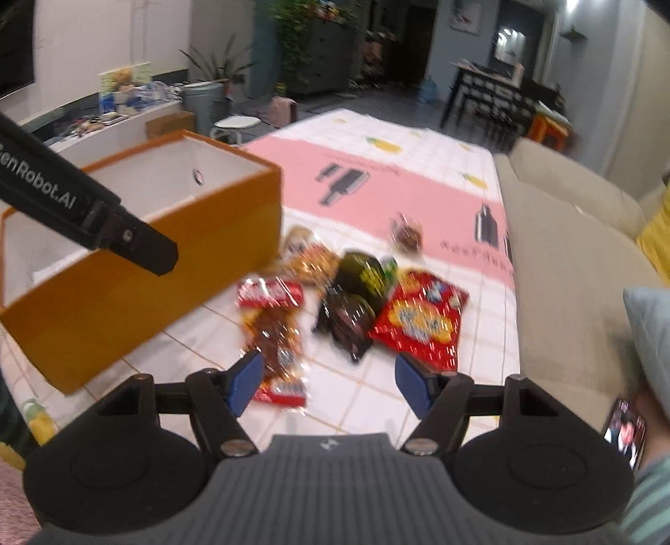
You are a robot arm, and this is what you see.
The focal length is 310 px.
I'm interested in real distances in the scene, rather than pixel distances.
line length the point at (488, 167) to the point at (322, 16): 295.3 centimeters
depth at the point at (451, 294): 32.1 centimeters
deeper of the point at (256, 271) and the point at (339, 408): the point at (256, 271)
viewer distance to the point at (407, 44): 407.1 centimeters
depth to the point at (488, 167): 77.1 centimeters
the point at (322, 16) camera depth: 237.6 centimeters
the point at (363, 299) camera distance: 29.7 centimeters
